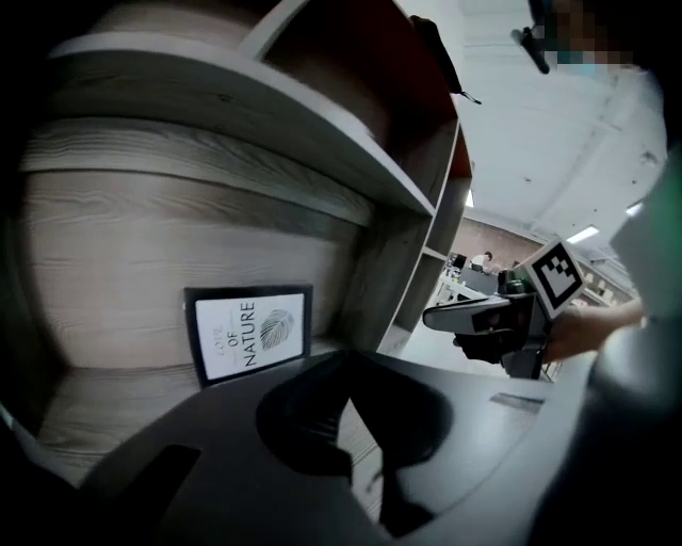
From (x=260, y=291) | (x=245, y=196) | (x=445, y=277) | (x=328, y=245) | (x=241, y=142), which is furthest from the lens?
(x=445, y=277)

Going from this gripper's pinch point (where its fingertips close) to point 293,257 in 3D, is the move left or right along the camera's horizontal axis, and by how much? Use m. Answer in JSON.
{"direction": "left", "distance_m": 0.094}

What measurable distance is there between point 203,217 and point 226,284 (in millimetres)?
105

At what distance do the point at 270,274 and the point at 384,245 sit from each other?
0.764 feet

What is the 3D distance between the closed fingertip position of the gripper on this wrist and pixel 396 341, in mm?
416

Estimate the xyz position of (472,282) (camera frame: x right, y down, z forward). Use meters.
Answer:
(1.799, 0.135, 1.865)

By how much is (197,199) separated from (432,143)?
40.2cm

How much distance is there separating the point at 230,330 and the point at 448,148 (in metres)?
0.48

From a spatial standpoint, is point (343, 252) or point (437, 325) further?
point (343, 252)

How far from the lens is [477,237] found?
3924mm

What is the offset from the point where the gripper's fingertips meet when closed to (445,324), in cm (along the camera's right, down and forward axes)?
(9.9, 0.1, 3.4)

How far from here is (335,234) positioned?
319mm

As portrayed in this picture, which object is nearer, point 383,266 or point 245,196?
point 245,196

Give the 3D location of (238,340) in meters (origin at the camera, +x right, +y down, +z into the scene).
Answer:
(-0.166, 0.110, 0.221)

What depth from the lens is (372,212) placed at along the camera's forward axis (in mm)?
338

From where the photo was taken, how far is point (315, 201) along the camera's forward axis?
25.2 centimetres

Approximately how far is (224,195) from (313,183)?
0.13 meters

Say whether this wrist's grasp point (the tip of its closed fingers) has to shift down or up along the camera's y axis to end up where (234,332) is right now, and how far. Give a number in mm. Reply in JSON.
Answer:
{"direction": "down", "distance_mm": 40}

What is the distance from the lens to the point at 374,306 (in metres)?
0.35

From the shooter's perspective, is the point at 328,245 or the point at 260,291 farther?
the point at 328,245

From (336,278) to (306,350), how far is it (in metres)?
0.17

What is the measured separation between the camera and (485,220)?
11.739ft

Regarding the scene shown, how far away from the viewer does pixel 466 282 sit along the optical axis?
6.301 feet

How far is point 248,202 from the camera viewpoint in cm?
19.7

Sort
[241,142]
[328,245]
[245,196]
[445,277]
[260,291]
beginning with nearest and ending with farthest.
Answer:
[241,142] < [245,196] < [260,291] < [328,245] < [445,277]

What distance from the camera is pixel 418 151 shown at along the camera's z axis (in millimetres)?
262

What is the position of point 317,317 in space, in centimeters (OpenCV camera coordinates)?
(-5.8, 10.5, 36.5)
